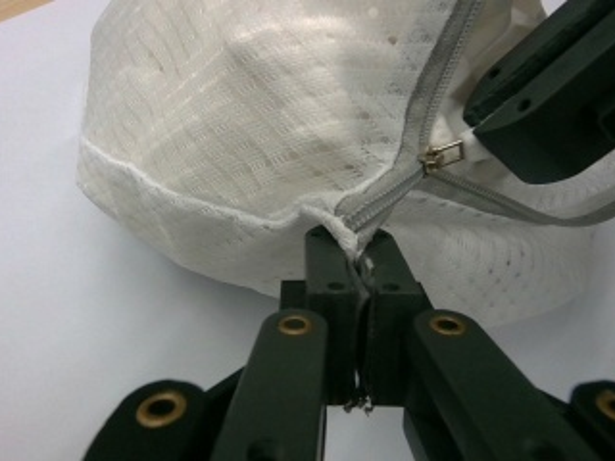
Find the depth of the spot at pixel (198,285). 19.8 cm
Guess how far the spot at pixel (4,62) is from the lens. 30.4 cm
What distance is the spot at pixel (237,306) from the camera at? 19.2 cm
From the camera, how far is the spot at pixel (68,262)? 20.3 cm
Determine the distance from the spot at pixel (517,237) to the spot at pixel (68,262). 20.1 cm
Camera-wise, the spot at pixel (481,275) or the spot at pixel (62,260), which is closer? The spot at pixel (481,275)
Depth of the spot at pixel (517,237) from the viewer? 15.2 cm
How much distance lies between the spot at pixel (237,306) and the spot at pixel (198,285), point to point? 2.2 cm
